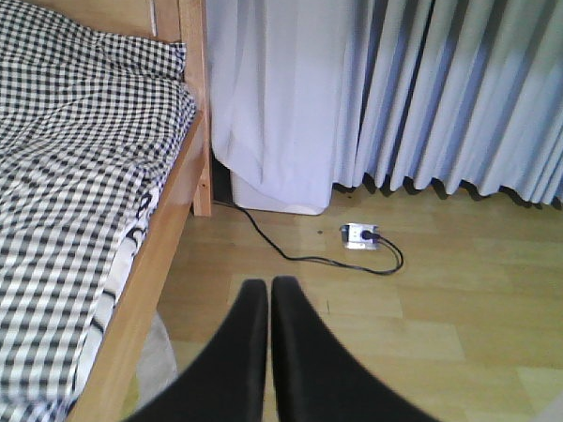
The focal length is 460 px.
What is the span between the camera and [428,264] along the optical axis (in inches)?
58.70

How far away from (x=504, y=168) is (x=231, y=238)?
1.028 m

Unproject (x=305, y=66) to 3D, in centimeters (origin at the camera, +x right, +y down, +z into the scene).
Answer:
(6.7, -40.5, 128.6)

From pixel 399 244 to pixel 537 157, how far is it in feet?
1.988

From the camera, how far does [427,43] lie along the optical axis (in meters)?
1.389

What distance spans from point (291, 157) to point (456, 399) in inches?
30.98

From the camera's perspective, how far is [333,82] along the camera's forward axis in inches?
51.66

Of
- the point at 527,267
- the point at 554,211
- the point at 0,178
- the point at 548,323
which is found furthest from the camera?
the point at 554,211

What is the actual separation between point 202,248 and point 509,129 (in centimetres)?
111.7

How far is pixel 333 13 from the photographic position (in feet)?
4.003

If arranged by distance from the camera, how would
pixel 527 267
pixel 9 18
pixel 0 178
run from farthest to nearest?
pixel 527 267, pixel 9 18, pixel 0 178

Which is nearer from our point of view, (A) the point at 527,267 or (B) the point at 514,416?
(B) the point at 514,416

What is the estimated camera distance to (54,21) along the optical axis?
3.831 feet

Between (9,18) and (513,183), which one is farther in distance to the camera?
(513,183)

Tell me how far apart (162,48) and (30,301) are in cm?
87.4

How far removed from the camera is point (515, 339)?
1.292 m

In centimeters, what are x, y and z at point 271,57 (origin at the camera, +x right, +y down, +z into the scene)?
(-2.7, -42.8, 128.2)

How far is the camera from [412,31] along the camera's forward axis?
1.375m

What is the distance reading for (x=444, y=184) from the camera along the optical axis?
1794 mm

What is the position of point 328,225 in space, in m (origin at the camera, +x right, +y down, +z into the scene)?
(0.163, 0.050, 1.606)

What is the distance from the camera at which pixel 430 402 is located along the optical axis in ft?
3.702

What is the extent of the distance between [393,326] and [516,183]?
87.1cm

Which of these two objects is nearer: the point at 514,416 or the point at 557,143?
the point at 514,416
